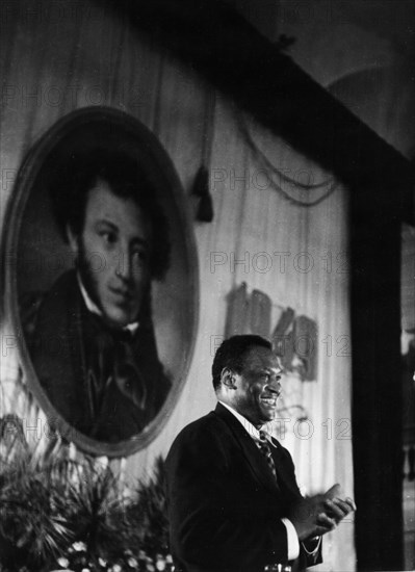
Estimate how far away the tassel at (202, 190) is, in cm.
477.7
